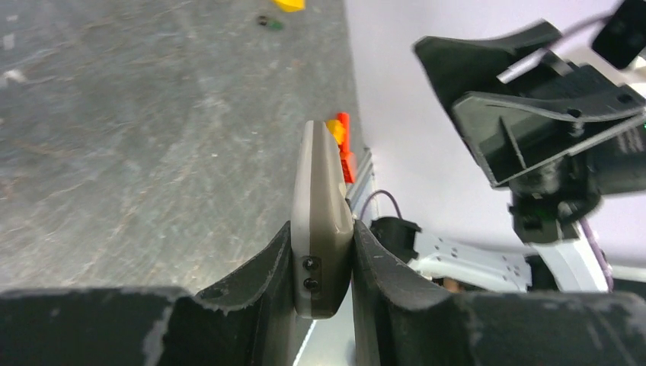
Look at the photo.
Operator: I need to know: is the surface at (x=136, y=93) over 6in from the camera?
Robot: Yep.
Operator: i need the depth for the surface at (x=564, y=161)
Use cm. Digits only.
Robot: 29.1
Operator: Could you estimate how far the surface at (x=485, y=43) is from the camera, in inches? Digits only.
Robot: 9.9
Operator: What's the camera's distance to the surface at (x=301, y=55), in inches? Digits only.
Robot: 19.0
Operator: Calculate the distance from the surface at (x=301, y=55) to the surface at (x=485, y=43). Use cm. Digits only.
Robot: 29.2
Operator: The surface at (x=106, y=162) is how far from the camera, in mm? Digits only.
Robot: 226
